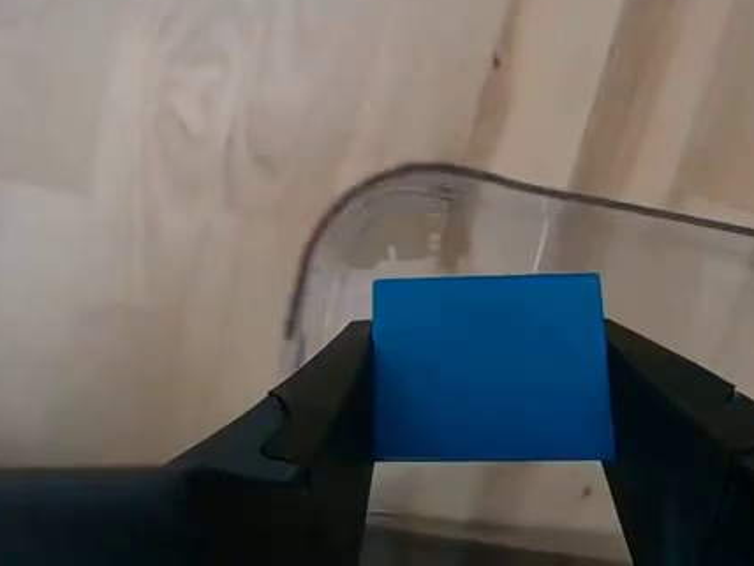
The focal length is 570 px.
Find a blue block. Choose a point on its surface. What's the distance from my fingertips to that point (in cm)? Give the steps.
Where the fingertips would meet: at (469, 355), depth ≈ 11.0 cm
Blue block: at (488, 342), depth ≈ 9.1 cm
Forward = object depth − fingertip depth = 9.1 − 11.0 = -1.9 cm
Right of the fingertips ≈ 0.1 cm
Down from the fingertips ≈ -0.5 cm
Total distance = √(forward² + right² + down²) = √((-1.9)² + 0.1² + (-0.5)²) = 2.0 cm
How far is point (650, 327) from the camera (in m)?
0.26
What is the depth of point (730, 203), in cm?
25.7
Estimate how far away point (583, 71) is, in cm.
23.7
